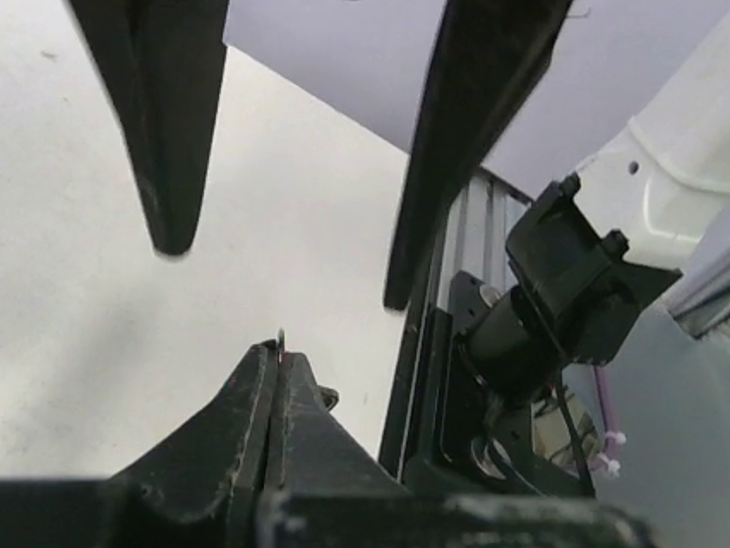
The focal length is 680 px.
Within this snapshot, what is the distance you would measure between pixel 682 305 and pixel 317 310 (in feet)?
1.543

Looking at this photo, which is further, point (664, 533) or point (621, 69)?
point (621, 69)

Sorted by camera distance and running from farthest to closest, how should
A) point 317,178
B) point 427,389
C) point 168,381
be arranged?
point 317,178 > point 427,389 > point 168,381

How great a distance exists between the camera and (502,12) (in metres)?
0.116

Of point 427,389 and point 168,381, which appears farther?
point 427,389

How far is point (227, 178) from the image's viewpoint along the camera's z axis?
1.588 feet

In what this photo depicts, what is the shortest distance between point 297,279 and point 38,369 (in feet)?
0.610

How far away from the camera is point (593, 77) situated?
657 millimetres

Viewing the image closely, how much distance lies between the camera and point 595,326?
392mm

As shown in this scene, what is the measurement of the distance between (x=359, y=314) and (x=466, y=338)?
0.080 m

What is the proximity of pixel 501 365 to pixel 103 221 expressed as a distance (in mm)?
268

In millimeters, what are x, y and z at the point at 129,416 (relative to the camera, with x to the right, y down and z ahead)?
(-112, 68, 310)

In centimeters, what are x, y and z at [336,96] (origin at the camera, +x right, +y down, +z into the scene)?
(-3.0, -18.3, 70.0)

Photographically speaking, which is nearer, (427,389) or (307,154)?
(427,389)

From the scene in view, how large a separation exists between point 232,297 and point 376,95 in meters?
0.362

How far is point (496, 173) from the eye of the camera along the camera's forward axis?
729 millimetres

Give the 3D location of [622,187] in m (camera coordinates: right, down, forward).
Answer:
(0.136, -0.046, 0.372)

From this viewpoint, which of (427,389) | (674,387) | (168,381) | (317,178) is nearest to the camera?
(168,381)

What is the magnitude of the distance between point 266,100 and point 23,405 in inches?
15.07

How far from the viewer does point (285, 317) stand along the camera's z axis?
41.6cm

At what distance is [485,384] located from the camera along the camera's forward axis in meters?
0.463

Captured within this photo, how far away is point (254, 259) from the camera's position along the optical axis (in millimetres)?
438

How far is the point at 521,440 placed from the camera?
0.448m
